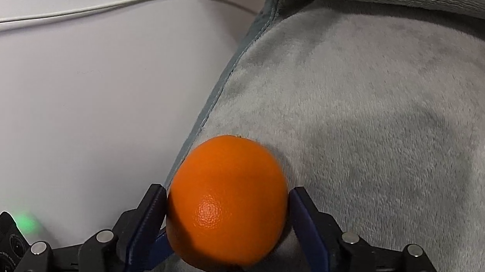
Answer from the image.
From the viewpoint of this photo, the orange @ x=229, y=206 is 10 centimetres away.
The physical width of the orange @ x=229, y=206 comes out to 6 centimetres.
